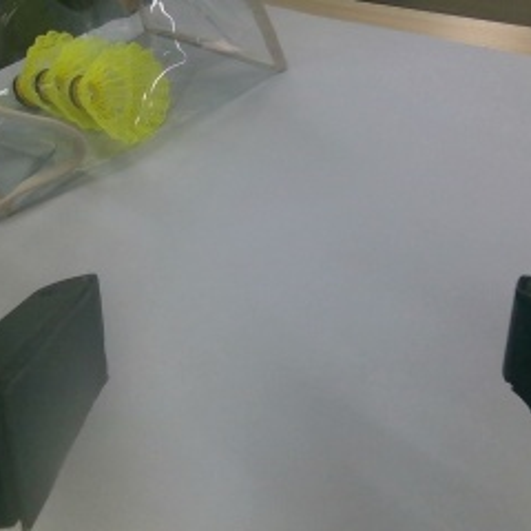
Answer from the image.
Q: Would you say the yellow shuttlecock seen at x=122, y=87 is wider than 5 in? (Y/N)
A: N.
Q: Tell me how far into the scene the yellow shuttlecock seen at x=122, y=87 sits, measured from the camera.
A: About 12.4 in.
